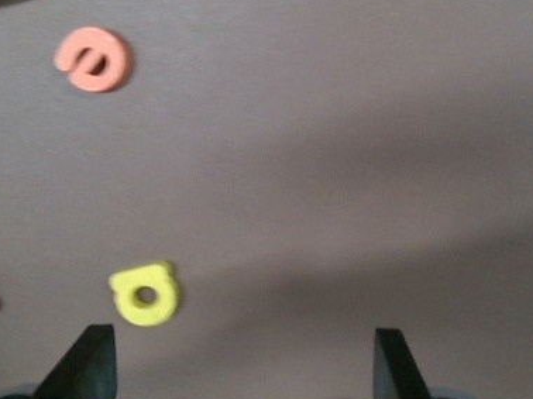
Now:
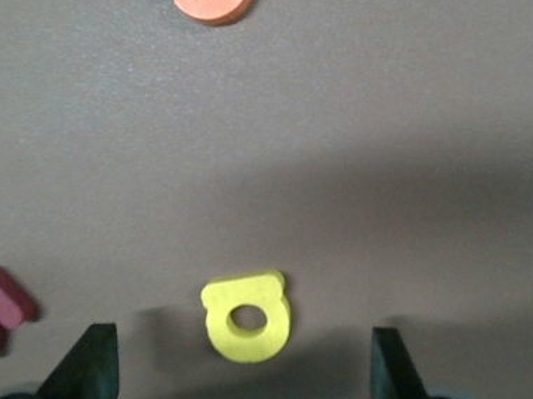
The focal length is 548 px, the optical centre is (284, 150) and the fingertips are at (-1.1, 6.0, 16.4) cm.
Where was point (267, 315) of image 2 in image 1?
[159, 292]
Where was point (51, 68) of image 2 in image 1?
out of view
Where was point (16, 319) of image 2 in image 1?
out of view
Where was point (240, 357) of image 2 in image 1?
[143, 322]
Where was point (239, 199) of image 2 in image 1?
[133, 211]
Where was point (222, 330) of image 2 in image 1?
[127, 305]
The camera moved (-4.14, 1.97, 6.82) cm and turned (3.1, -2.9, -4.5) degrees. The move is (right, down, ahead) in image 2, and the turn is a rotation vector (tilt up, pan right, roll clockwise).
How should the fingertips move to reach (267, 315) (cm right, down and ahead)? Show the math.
Same point in image 1: (159, 292)
Lens distortion: small
Corrected for the turn = (159, 292) rotated by (-3.1, 2.9, 4.5) degrees = (174, 313)
Parallax in x = 174 - 267 = -93 px
Pixels from centre = 174 - 284 = -110 px
Depth = (focal length * move right - pixels from centre * move ahead) / parallax = (548 * (-4.14) - (-110) * 6.82) / (-93) = (-2268.72 - (-750.2)) / (-93) = -1518.52 / (-93) = 16.3 cm
Right of the camera = (x - centre x) * depth / focal length = (267 - 284) * 16.3 / 548 = -0.5 cm
Down from the camera = (y - centre y) * depth / focal length = (315 - 150) * 16.3 / 548 = 4.9 cm
From the fingertips = (right, down, depth) - fingertips = (-0.5, 4.9, 16.3) - (-1.1, 6.0, 16.4) = (0.6, -1.1, -0.1) cm
Between the fingers? maybe
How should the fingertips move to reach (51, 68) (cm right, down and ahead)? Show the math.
Same point in image 1: out of view, so can't triangulate
Depth by eye: about 16.6 cm
Right of the camera = (x - centre x) * depth / focal length = (51 - 284) * 16.6 / 548 = -7.1 cm
Down from the camera = (y - centre y) * depth / focal length = (68 - 150) * 16.6 / 548 = -2.5 cm
From the fingertips = (right, down, depth) - fingertips = (-7.1, -2.5, 16.6) - (-1.1, 6.0, 16.4) = (-6.0, -8.5, 0.2) cm
Between the fingers? no
